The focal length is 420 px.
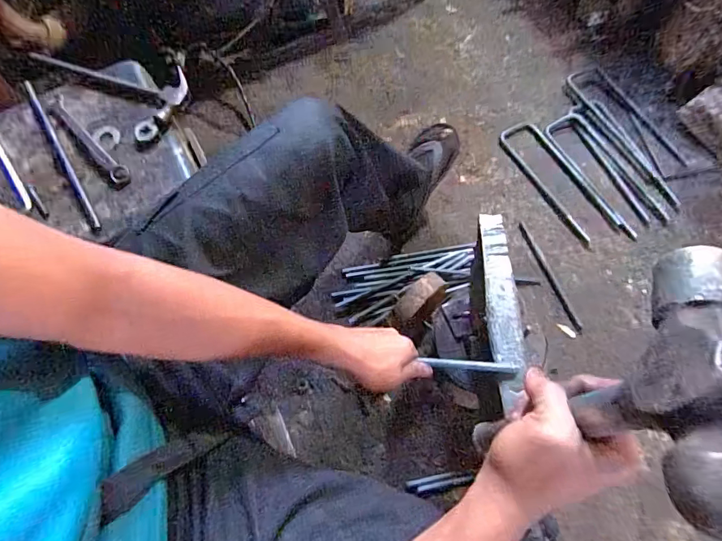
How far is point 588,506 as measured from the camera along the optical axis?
850 millimetres

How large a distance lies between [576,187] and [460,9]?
691 millimetres

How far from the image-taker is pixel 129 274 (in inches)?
11.85

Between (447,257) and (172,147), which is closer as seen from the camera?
(172,147)

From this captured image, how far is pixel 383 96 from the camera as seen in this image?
3.897ft

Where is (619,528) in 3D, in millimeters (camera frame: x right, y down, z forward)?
(503, 502, 816)

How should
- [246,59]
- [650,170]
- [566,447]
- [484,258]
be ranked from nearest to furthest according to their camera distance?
1. [566,447]
2. [484,258]
3. [650,170]
4. [246,59]

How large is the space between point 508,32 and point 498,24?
44 millimetres

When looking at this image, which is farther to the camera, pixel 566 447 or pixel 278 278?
pixel 278 278

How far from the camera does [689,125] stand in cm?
107.1

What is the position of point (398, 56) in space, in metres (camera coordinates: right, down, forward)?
(0.110, -0.633, 1.243)

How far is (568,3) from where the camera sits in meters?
1.250

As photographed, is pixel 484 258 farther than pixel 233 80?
No

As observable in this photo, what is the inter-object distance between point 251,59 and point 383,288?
2.615 feet

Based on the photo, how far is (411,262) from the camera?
3.183 ft

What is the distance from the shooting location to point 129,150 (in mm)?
658

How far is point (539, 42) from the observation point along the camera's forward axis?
126.2 centimetres

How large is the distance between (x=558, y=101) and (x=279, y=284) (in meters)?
1.036

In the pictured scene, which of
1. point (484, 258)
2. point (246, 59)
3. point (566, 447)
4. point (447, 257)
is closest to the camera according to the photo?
point (566, 447)

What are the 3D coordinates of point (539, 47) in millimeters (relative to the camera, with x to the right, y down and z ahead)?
(535, -668, 1256)

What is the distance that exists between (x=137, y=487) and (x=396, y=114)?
3.468ft

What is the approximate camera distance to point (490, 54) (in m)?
1.258

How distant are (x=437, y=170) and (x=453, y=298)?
306 millimetres
